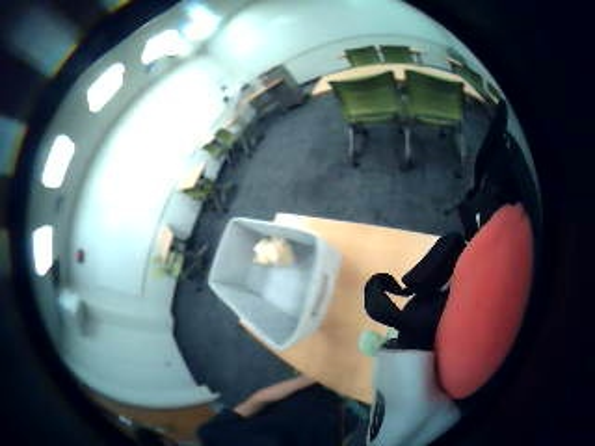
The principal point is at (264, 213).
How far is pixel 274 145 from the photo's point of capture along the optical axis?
226.0 cm

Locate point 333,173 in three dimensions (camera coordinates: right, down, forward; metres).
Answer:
(0.696, -0.403, 1.342)

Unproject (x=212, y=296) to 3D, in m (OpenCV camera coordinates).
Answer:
(-0.726, 1.168, 1.781)

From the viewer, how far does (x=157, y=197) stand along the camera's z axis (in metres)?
2.372

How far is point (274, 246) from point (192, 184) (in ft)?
6.637

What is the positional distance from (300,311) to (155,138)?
3.369 meters

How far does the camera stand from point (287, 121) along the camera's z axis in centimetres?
236.9

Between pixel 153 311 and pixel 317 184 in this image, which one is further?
pixel 153 311

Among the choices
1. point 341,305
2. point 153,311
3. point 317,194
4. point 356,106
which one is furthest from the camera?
point 153,311

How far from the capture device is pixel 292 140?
2.009 metres

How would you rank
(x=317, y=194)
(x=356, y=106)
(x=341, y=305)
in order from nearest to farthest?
(x=341, y=305) < (x=356, y=106) < (x=317, y=194)

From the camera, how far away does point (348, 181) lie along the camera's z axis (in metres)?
1.203

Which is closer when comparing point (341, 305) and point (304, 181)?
point (341, 305)

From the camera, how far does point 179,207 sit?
2.707 metres

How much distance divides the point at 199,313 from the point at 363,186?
2.680 m

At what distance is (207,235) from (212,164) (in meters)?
1.650

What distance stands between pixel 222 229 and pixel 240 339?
61.27 inches

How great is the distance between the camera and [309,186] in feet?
4.853

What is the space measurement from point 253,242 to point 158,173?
9.331ft

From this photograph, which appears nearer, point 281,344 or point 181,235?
point 281,344

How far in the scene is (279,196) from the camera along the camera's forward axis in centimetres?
171.1

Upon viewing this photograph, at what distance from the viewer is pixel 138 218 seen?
2.135 m

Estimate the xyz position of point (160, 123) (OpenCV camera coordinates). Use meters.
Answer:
(-2.081, -1.813, 2.170)
